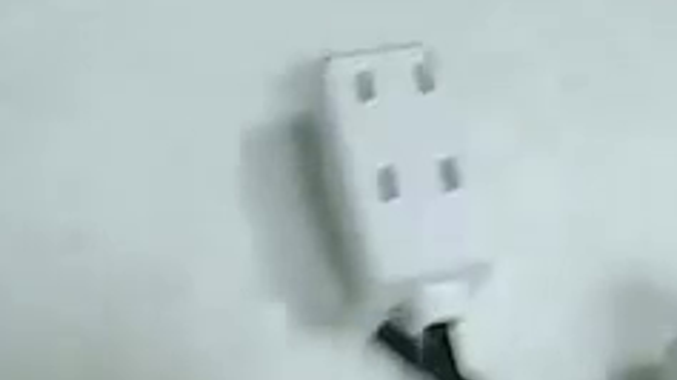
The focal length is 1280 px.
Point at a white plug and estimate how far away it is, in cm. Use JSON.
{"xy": [395, 132], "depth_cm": 23.9}
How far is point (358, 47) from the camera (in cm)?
27.2
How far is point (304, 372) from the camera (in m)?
0.239
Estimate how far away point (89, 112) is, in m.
0.258
